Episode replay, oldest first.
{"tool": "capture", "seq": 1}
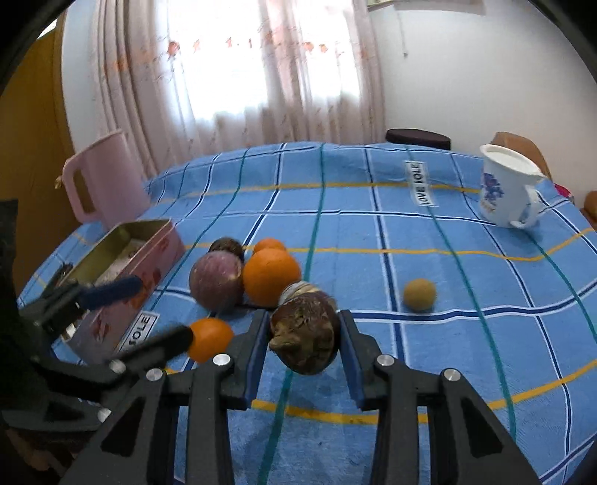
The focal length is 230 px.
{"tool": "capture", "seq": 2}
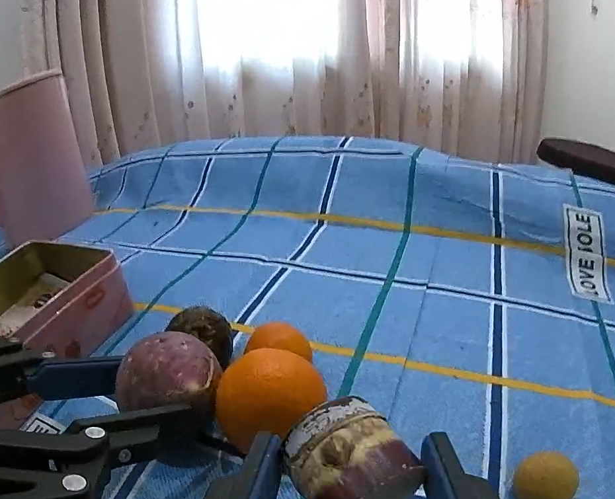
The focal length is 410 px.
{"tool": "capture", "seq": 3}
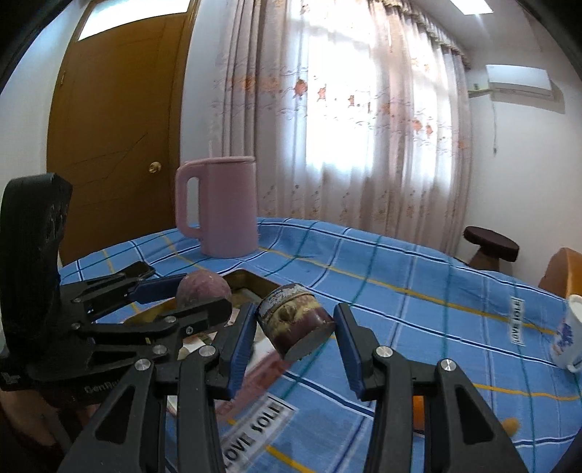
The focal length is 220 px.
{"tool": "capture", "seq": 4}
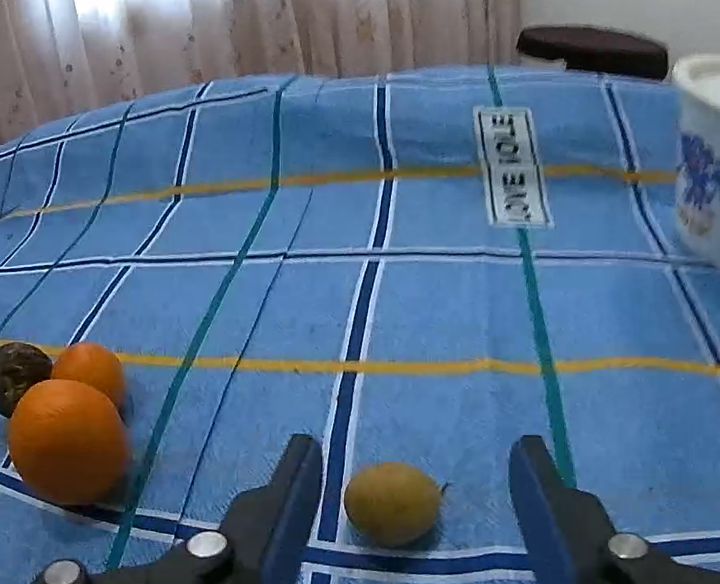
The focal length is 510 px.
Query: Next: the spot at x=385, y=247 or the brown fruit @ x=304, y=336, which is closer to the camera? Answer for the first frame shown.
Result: brown fruit @ x=304, y=336
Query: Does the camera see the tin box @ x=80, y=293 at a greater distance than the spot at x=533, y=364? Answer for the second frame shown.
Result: Yes
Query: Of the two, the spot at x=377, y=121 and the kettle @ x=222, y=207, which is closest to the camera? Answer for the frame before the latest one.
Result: kettle @ x=222, y=207
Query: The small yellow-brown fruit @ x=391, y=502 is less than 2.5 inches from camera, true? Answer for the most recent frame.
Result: No
